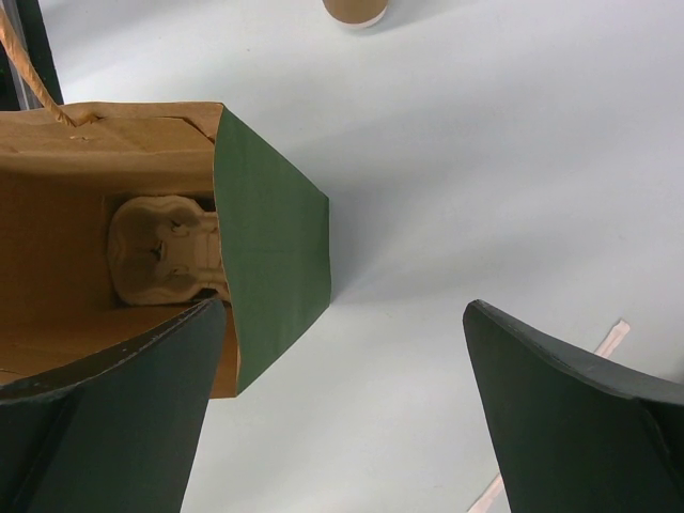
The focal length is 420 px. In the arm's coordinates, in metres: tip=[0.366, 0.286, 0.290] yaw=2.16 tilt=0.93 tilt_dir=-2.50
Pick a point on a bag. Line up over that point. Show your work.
Bag: pixel (62, 221)
Where the gripper would land: (368, 285)
Gap right in the image ≈ -0.260 m
Gap up in the image ≈ 0.059 m
Image right, in the arm's axes = (cos(yaw), sin(yaw)) = (cos(2.16), sin(2.16)) = (-0.556, 0.831)
Image up, in the arm's axes = (-sin(yaw), cos(yaw)) = (-0.831, -0.556)
Move = gap right * image right + gap up * image up = -0.260 * (-0.556, 0.831) + 0.059 * (-0.831, -0.556) = (0.096, -0.249) m
Goal = tip + move = (0.366, 0.286) + (0.096, -0.249) = (0.462, 0.037) m
Distance to move = sqrt(0.096^2 + (-0.249)^2) = 0.267 m
Lined up before moving (within 0.02 m)? 0.267 >= 0.02, so no
